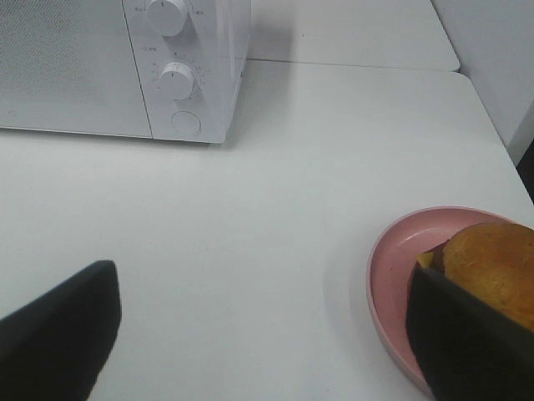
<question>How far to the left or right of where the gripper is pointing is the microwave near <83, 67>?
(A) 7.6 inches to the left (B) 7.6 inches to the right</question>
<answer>(A)</answer>
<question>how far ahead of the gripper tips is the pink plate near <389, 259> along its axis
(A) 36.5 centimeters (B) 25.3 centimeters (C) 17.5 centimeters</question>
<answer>(B)</answer>
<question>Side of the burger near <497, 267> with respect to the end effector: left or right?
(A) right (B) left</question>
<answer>(A)</answer>
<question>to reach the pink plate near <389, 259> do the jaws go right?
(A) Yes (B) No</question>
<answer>(A)</answer>
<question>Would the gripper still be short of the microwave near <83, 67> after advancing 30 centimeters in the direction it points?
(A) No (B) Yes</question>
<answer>(B)</answer>
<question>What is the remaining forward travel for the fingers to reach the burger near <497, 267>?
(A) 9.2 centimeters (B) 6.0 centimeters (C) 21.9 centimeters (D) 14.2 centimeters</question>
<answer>(D)</answer>
